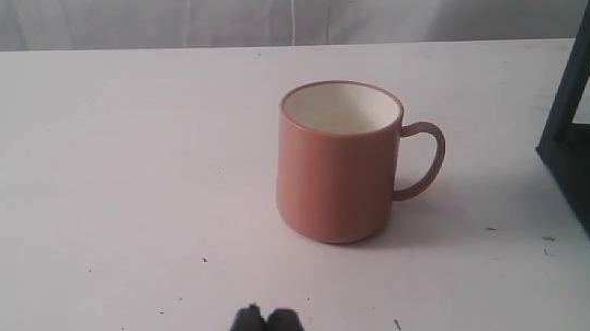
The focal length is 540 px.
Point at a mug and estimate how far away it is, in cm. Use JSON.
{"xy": [330, 184], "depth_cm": 34.6}
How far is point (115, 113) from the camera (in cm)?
54.8
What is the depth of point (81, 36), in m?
0.761
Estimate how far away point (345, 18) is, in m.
0.753
